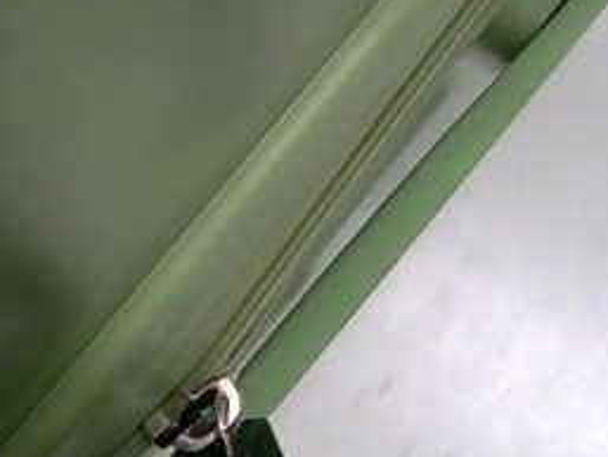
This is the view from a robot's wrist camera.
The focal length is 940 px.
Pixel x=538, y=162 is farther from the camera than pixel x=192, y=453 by 0.137 meters.
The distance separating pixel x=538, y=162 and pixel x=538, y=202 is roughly 0.011 meters.
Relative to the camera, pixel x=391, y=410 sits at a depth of 0.244 meters.
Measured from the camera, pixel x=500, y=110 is 0.262 meters away.
